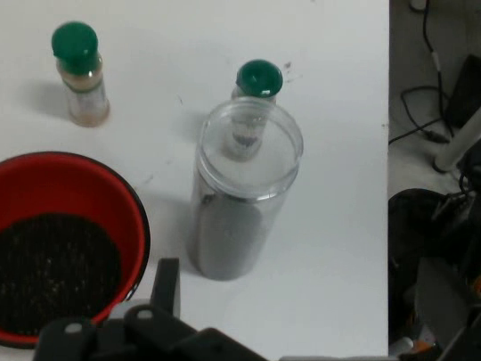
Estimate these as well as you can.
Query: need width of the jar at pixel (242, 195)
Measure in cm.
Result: 5.8 centimetres
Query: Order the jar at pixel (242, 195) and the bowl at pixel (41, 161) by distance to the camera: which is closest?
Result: the jar
